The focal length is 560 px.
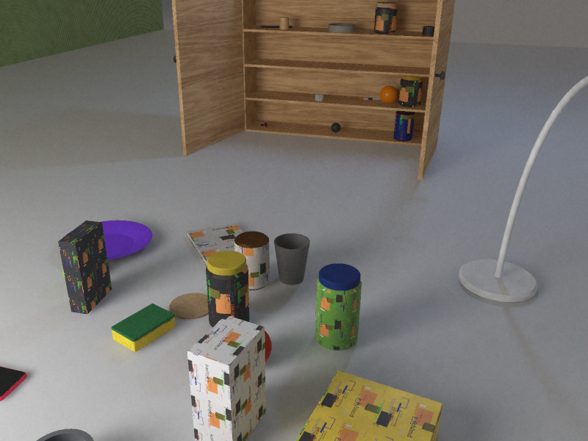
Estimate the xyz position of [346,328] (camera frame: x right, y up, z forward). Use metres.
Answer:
(0.094, -0.192, 0.993)

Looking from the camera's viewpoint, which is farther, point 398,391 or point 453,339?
point 453,339

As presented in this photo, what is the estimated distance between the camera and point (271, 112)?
2411 mm

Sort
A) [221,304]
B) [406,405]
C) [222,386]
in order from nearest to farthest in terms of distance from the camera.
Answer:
[222,386] → [406,405] → [221,304]

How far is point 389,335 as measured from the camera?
106.2 centimetres

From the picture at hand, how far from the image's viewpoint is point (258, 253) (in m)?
1.162

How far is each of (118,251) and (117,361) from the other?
0.420 metres

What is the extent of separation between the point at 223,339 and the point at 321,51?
1.714 m

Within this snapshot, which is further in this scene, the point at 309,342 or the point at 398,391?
the point at 309,342

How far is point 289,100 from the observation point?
7.274 ft

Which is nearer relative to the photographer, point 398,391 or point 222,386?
point 222,386

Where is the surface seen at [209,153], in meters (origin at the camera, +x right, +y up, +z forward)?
(-0.310, 0.248, 2.046)

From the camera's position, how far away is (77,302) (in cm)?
110.5

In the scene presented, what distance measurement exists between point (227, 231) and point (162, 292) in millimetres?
290

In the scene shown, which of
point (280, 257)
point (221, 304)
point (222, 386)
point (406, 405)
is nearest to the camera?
point (222, 386)

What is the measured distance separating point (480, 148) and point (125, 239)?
1394 millimetres

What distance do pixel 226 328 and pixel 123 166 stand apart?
1253 millimetres

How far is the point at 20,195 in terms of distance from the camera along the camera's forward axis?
1.660 metres

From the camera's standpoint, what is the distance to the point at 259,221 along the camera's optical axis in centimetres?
151.7

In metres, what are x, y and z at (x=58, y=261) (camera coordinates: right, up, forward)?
(-0.554, -0.096, 1.306)

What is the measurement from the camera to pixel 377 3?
2029 millimetres

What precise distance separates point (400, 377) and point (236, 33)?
1.571 metres

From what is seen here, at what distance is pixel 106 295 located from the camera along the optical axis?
1.178m
